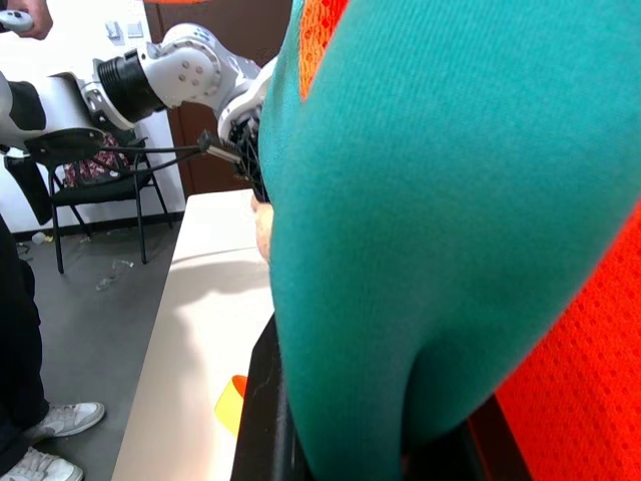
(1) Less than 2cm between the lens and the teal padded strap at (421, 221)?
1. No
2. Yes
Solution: 1. No
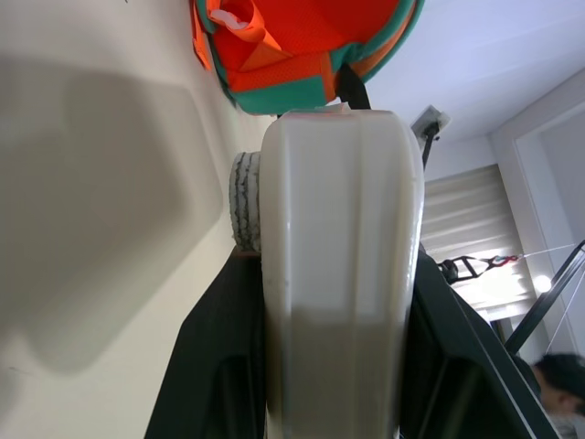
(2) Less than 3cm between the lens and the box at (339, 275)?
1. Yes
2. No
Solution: 2. No
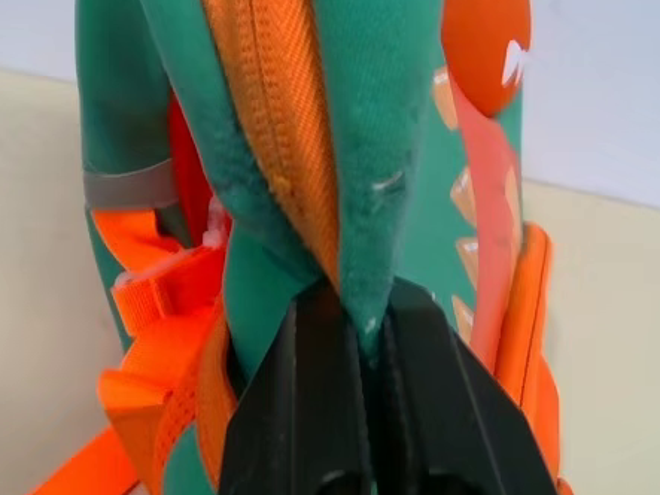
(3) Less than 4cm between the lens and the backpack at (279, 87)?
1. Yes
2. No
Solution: 2. No
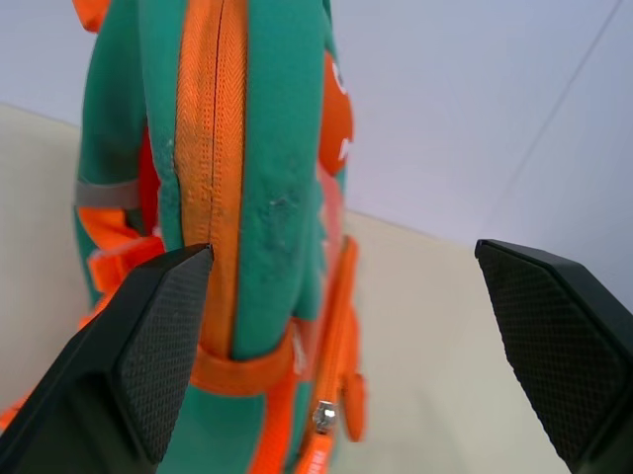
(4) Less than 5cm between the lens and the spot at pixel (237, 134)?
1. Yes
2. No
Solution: 2. No
